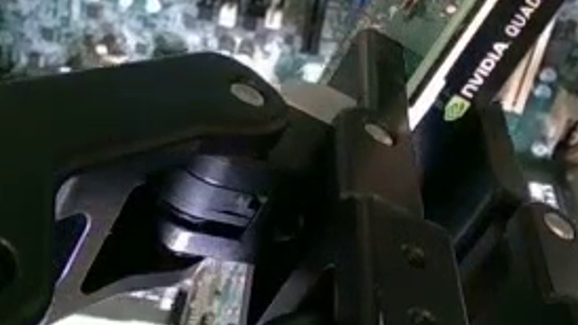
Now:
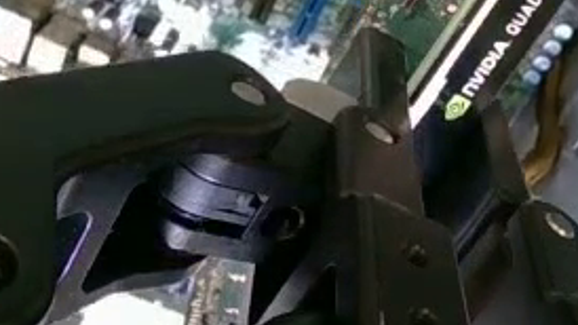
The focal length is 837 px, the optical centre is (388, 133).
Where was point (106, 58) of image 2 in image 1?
hidden
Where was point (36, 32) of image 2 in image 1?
hidden
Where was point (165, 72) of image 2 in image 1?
on the gripper
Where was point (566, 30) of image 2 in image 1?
out of view
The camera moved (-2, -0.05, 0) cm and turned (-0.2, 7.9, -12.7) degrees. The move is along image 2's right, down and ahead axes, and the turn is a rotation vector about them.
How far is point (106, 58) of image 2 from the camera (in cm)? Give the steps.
Match in image 1: hidden, so can't triangulate
Estimated depth ~ 38.6 cm
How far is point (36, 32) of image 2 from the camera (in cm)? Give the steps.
Match in image 1: hidden, so can't triangulate
Estimated depth ~ 37.3 cm
